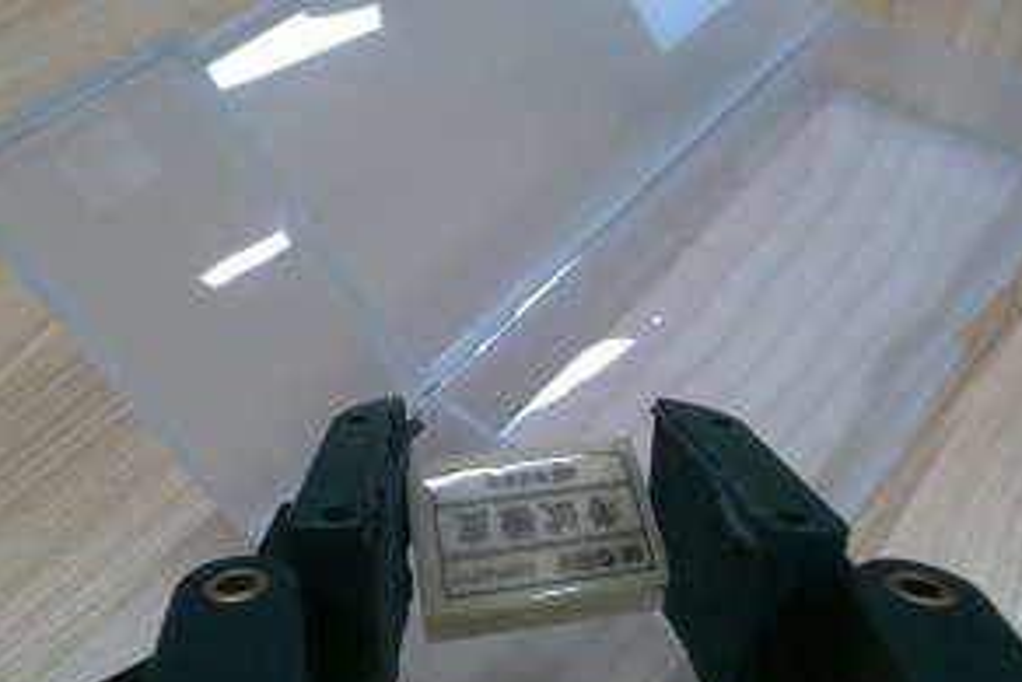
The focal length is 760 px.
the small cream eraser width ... 29 millimetres.
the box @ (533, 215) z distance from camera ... 157 millimetres.
